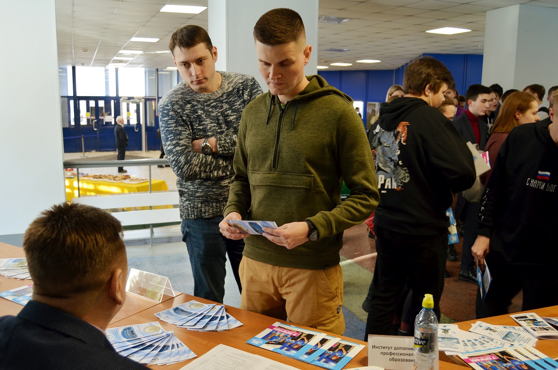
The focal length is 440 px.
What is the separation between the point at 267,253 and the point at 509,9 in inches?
317

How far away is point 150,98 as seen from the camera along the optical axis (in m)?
20.8

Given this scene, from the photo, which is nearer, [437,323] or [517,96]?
[437,323]

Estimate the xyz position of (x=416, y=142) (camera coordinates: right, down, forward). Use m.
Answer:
(0.70, -0.22, 2.26)

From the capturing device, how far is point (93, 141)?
2031 cm

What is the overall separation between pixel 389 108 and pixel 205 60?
1.01 meters

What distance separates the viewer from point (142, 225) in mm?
5555

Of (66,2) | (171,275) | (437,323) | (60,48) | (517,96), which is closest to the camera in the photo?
(437,323)

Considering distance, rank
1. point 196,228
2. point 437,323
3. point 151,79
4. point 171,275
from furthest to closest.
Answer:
point 151,79 > point 171,275 > point 196,228 > point 437,323

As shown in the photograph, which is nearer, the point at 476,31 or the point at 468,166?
the point at 468,166

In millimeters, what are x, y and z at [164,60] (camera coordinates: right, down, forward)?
(-4365, -4722, 16953)

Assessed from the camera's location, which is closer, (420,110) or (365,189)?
(365,189)

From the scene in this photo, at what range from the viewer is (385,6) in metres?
8.10

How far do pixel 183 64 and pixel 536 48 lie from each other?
755cm

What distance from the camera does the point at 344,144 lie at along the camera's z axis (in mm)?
1545

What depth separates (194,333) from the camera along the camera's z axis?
5.15 ft

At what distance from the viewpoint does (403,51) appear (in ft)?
45.6

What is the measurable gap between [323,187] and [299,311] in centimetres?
46

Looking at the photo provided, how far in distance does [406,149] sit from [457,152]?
24cm

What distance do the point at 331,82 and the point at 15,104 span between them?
17641 mm

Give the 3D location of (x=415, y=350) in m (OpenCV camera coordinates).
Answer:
(0.40, 0.48, 1.30)

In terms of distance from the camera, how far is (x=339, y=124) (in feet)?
5.07

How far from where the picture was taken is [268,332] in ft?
5.10
